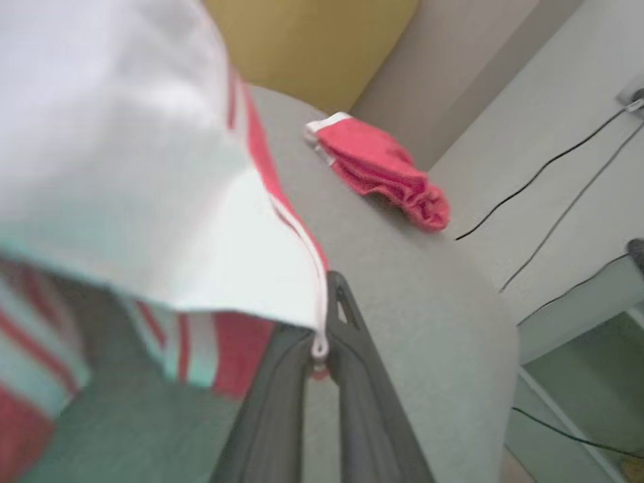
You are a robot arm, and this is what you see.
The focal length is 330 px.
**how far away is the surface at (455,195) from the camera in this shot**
About 0.982 m.

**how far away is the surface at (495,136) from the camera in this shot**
About 0.905 m.

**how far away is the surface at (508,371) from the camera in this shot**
About 0.317 m.

